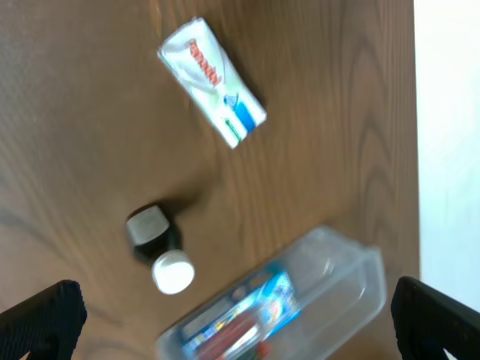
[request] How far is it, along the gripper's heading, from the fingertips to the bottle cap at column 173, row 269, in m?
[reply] Approx. 0.141 metres.
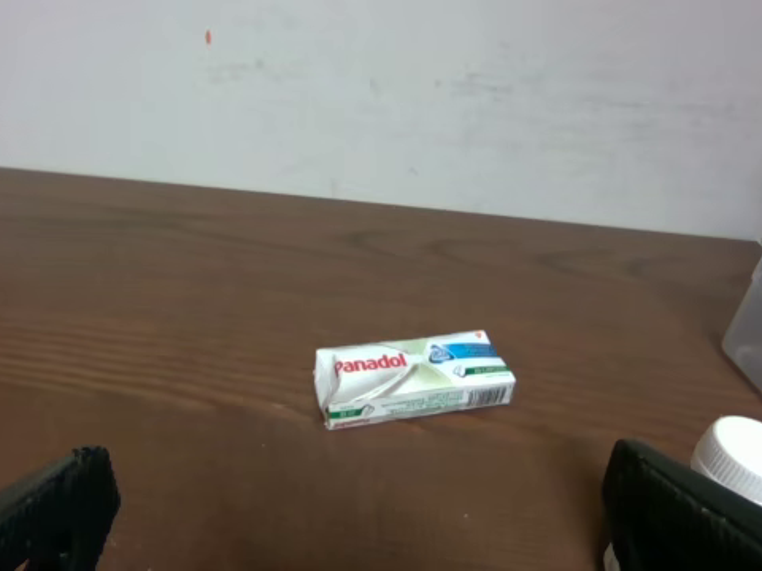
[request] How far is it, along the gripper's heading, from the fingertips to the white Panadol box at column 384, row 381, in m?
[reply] Approx. 0.189 metres.
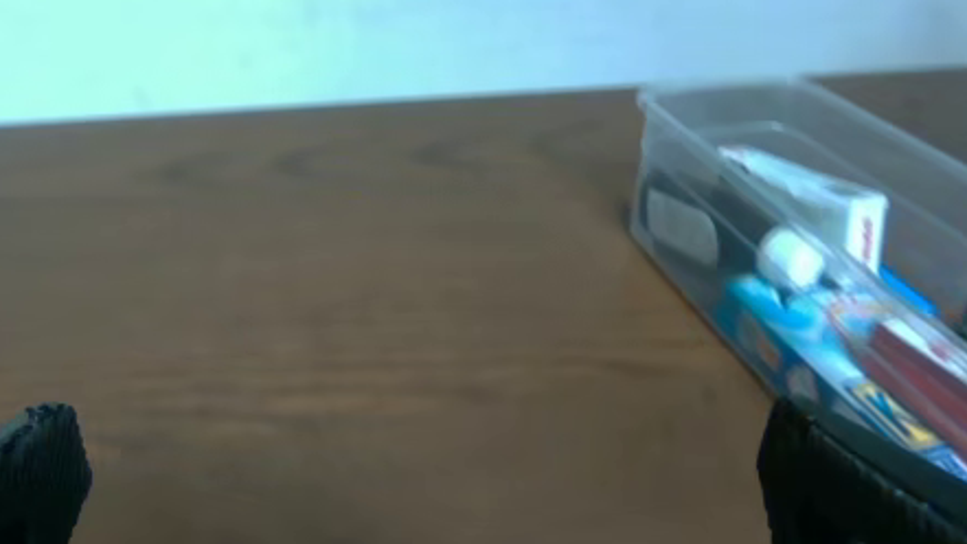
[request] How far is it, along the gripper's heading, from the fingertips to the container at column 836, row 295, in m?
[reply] Approx. 0.227 metres.
